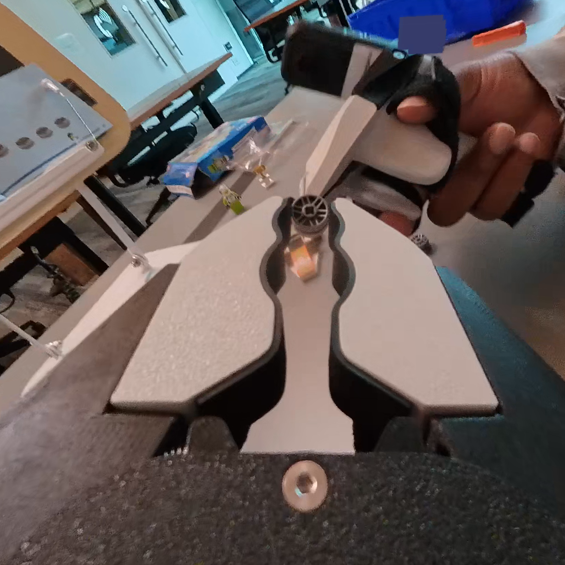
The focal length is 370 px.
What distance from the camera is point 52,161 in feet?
1.258

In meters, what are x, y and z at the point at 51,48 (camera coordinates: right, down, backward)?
(-0.263, -0.271, -0.414)

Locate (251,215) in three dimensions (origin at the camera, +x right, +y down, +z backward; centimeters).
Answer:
(-0.9, -2.2, -11.3)

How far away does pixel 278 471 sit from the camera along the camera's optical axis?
0.180 feet

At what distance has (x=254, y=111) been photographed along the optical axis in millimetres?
3869

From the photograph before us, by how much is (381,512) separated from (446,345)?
0.035 metres

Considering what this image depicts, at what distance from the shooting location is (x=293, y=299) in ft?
1.090

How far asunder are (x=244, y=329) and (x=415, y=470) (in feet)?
0.130

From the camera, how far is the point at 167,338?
7.8 cm

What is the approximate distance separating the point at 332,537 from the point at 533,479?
0.031 metres

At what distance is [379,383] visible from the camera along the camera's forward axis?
6.8 centimetres

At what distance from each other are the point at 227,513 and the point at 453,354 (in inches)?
1.85

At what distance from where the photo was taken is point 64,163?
1.240ft

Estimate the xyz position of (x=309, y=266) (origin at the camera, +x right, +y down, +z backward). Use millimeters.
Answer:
(26, -18, -334)

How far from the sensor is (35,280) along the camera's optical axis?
10.954ft

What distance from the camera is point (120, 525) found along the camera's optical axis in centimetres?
5.1
